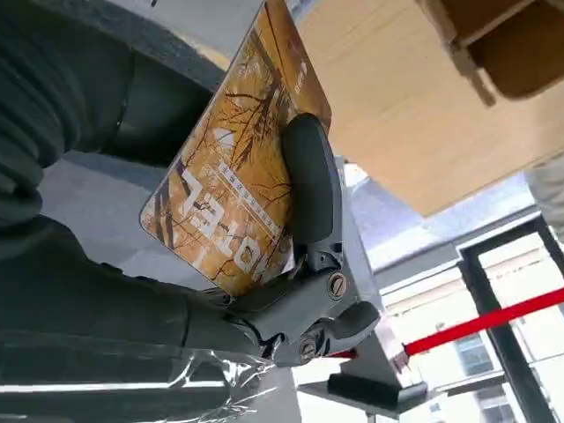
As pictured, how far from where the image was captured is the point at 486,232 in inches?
139.03

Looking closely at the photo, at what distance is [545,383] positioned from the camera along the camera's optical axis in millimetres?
3113

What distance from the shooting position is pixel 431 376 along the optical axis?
3787 millimetres

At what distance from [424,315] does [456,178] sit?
3916 mm

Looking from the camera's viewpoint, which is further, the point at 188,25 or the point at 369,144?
the point at 369,144

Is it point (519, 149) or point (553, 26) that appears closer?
point (553, 26)

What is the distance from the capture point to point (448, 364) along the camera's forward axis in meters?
3.735

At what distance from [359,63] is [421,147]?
17.4 centimetres

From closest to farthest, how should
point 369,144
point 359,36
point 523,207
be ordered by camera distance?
point 359,36 < point 369,144 < point 523,207

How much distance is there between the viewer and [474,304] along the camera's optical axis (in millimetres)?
3790

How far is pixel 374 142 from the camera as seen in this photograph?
0.393m

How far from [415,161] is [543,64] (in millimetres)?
322

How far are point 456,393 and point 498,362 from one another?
50.6cm

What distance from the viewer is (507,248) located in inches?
149.85

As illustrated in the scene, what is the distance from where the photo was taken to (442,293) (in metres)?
4.000

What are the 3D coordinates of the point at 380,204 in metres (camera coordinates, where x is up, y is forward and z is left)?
(0.050, 2.513, -0.660)

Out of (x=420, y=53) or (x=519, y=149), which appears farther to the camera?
(x=519, y=149)

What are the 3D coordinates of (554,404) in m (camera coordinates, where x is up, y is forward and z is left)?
(-1.636, 3.017, -2.301)

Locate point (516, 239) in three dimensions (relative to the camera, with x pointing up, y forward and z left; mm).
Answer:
(-281, 3678, -2378)

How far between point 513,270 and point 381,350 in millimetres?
3286

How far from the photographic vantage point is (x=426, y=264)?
12.467 ft

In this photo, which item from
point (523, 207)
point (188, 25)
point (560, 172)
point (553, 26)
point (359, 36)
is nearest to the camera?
point (553, 26)

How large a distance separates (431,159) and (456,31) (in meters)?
0.347
